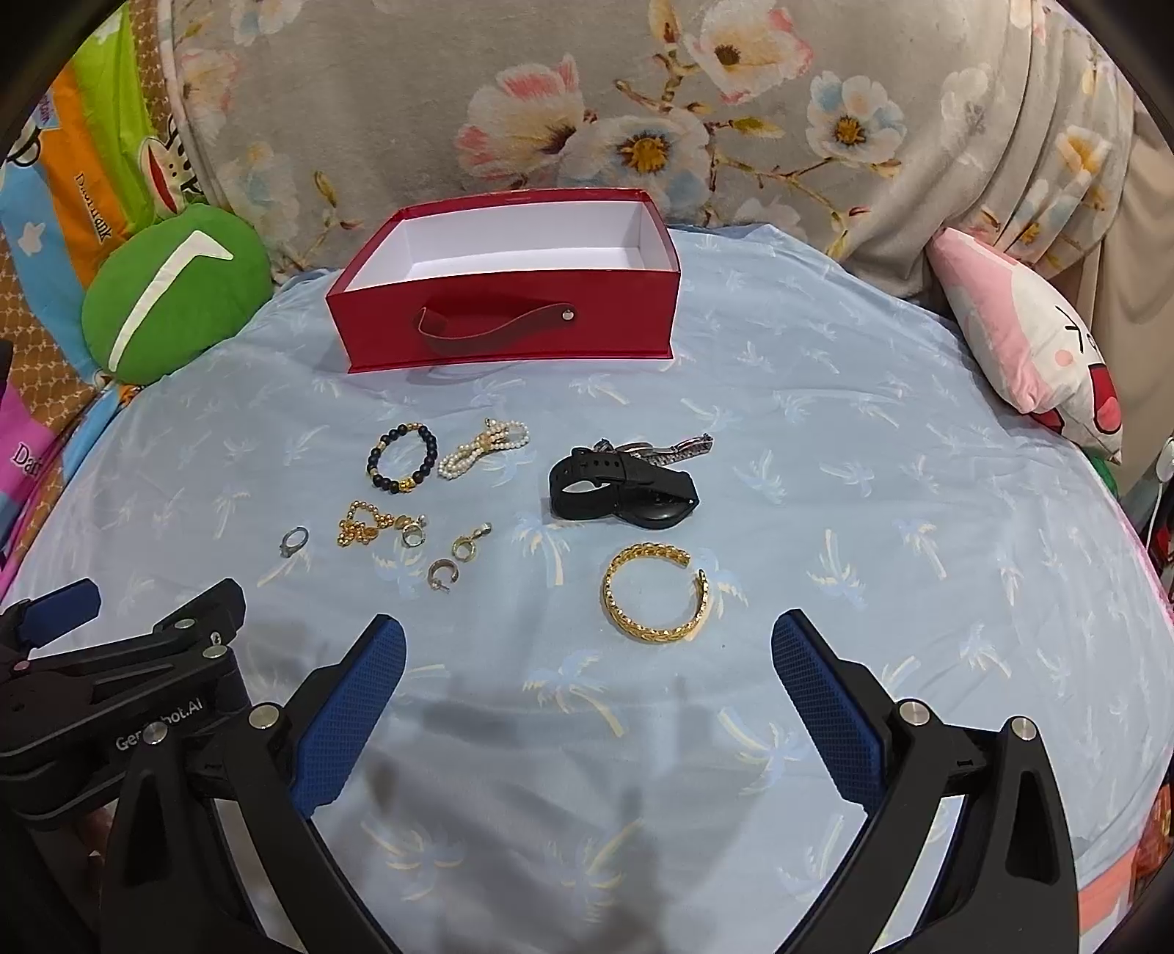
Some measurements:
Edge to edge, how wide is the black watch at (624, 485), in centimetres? roughly 3.9 centimetres
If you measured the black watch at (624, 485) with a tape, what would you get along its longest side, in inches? Estimated 3.6 inches.
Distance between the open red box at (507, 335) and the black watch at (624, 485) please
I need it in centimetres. Around 19.1 centimetres, point to point.
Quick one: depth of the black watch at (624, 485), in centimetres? That's 26.0 centimetres.
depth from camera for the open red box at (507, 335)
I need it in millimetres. The open red box at (507, 335) sits about 367 millimetres away.
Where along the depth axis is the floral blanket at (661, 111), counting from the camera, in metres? The floral blanket at (661, 111) sits about 0.438 metres away.
